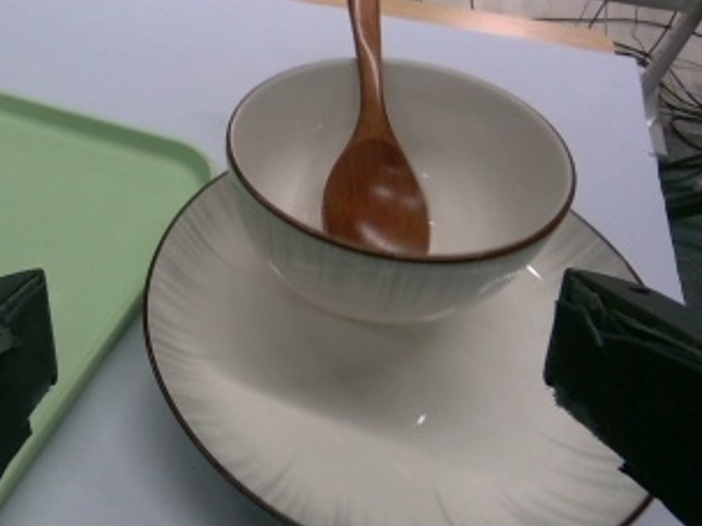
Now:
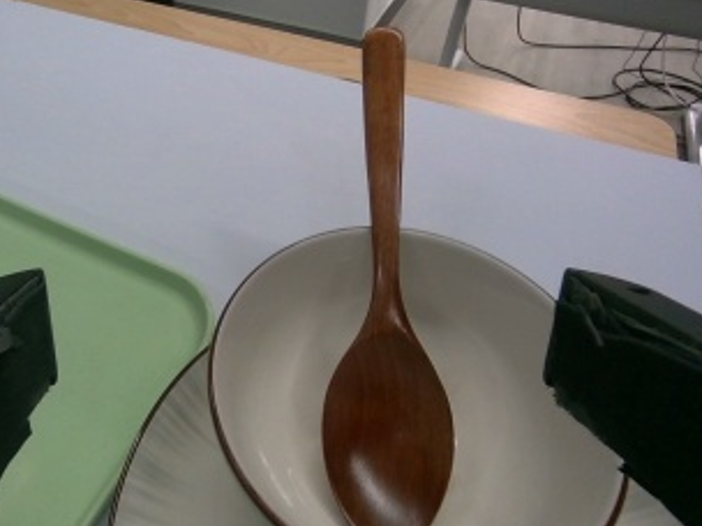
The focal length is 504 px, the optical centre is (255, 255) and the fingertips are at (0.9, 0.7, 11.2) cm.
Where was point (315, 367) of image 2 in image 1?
[314, 184]
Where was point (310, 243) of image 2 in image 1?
[299, 72]
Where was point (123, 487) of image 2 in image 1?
[149, 290]
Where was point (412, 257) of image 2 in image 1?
[396, 86]
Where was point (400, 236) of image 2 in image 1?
[383, 63]
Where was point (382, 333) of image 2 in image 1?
[369, 139]
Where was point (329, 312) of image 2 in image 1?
[322, 144]
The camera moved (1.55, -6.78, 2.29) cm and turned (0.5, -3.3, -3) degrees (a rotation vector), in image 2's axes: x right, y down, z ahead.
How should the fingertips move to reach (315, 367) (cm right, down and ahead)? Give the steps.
In image 1: (314, 184)
Lens distortion: small
Without the rotation = (314, 184) rotated by (-0.5, 3.3, 3) degrees = (347, 192)
Parallax in y = 192 - 367 = -175 px
Pixels from centre = 192 - 255 = -63 px
Depth = (focal length · move down - pixels from centre · move ahead) / parallax = (504 · (-6.78) - (-63) · 2.29) / (-175) = (-3417.12 - (-144.27)) / (-175) = -3272.85 / (-175) = 18.7 cm
Right of the camera = (x - centre x) · depth / focal length = (315 - 255) · 18.7 / 504 = 2.2 cm
Down from the camera = (y - centre y) · depth / focal length = (367 - 255) · 18.7 / 504 = 4.2 cm
From the fingertips = (right, down, depth) - fingertips = (2.2, 4.2, 18.7) - (0.9, 0.7, 11.2) = (1.3, 3.5, 7.5) cm
Between the fingers? no
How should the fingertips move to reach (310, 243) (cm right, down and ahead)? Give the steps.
In image 1: (299, 72)
Lens distortion: small
Without the rotation = (299, 72) rotated by (-0.5, 3.3, 3) degrees = (338, 79)
Parallax in y = 79 - 243 = -164 px
Pixels from centre = 79 - 255 = -176 px
Depth = (focal length · move down - pixels from centre · move ahead) / parallax = (504 · (-6.78) - (-176) · 2.29) / (-164) = (-3417.12 - (-403.04)) / (-164) = -3014.08 / (-164) = 18.4 cm
Right of the camera = (x - centre x) · depth / focal length = (310 - 255) · 18.4 / 504 = 2.0 cm
Down from the camera = (y - centre y) · depth / focal length = (243 - 255) · 18.4 / 504 = -0.4 cm
From the fingertips = (right, down, depth) - fingertips = (2.0, -0.4, 18.4) - (0.9, 0.7, 11.2) = (1.1, -1.1, 7.2) cm
Between the fingers? no
